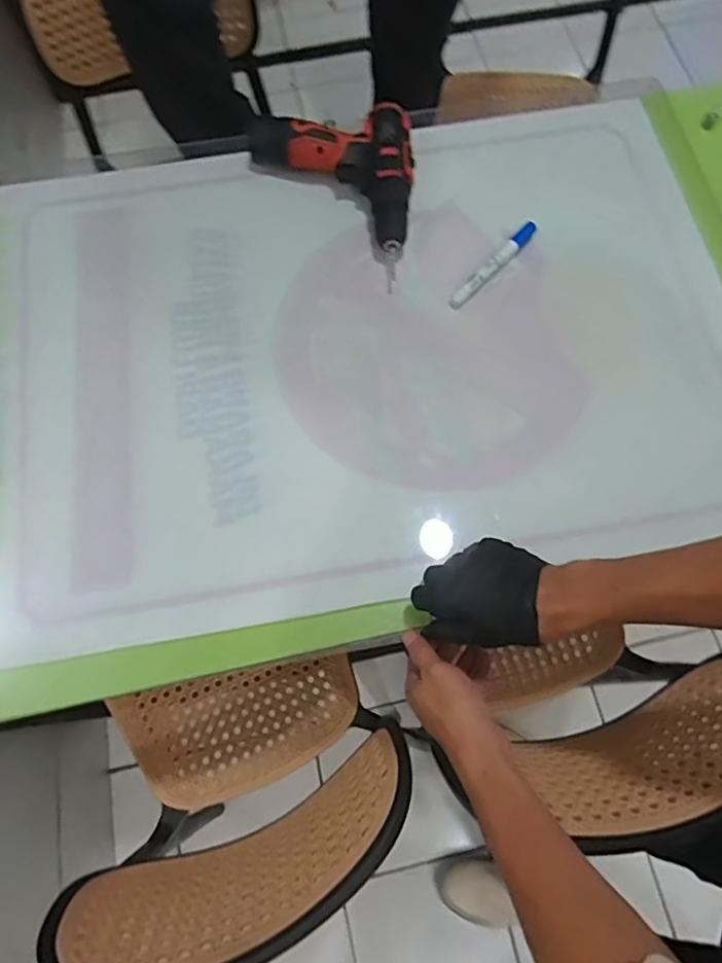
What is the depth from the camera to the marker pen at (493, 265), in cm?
68.9
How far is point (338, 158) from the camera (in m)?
0.67
